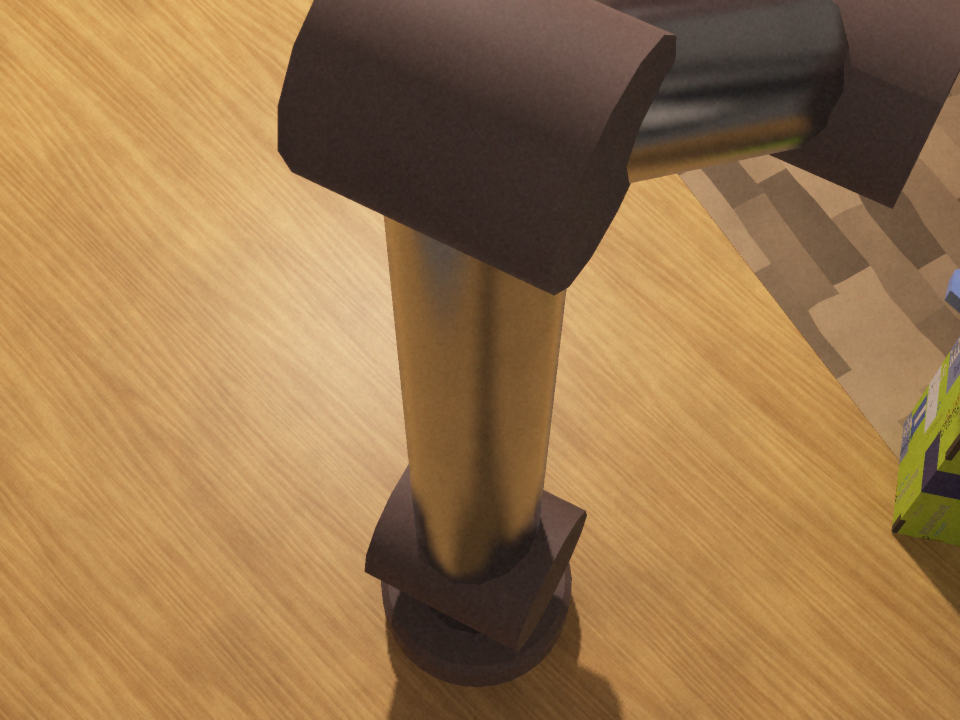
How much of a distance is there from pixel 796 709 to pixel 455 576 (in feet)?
0.763

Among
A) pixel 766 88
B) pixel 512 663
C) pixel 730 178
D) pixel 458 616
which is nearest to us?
pixel 766 88

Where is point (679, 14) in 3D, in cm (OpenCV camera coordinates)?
(5.9, -10.2, 47.2)

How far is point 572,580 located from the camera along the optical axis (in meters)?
0.913

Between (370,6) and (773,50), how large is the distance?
0.135 metres

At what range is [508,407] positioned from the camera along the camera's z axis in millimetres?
588

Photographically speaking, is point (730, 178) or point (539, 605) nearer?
point (539, 605)

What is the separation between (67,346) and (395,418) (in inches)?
8.14

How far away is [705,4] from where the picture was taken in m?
0.481

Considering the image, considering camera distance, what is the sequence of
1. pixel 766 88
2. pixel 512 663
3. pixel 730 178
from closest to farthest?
pixel 766 88 → pixel 512 663 → pixel 730 178

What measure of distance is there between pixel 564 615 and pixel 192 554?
0.219m

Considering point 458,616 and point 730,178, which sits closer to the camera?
point 458,616

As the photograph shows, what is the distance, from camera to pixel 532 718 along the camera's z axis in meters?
0.880

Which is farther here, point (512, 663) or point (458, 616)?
point (512, 663)

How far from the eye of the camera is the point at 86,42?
1.068m

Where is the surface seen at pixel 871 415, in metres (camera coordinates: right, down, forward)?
(0.235, 0.033, 0.956)

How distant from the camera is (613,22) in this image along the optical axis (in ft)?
1.411

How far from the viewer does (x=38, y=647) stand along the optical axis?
2.938 feet

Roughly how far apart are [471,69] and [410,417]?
0.236 m

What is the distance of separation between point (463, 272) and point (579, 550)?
457mm

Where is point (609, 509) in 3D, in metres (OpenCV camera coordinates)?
(0.076, 0.087, 0.931)

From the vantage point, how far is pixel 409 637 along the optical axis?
0.863 metres

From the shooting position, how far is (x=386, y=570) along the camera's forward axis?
802 millimetres
